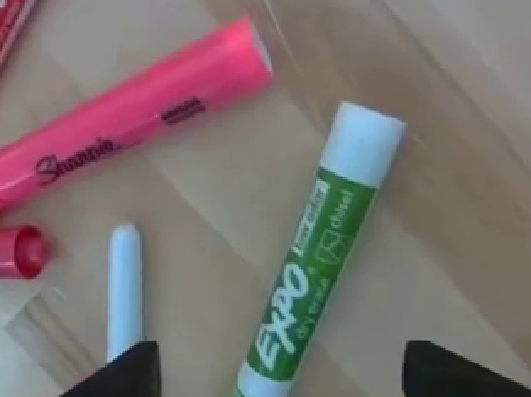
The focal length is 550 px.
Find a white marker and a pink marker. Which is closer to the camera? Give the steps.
White marker: at (124, 247), depth ≈ 17.5 cm
Pink marker: at (218, 70), depth ≈ 14.4 cm
Comparison: 14.4 < 17.5
Closer to the camera: pink marker
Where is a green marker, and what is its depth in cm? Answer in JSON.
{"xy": [366, 134], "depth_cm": 14.1}
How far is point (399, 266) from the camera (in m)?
0.164
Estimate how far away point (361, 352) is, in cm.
17.4
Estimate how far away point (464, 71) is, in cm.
14.5
